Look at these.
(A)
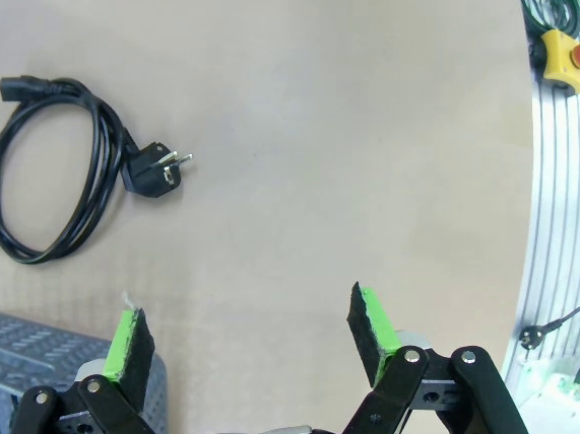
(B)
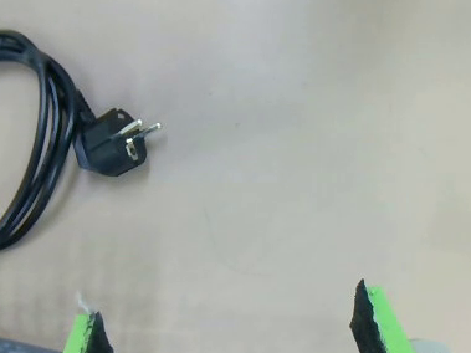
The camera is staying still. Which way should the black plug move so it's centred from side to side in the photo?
right
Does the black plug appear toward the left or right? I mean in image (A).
left
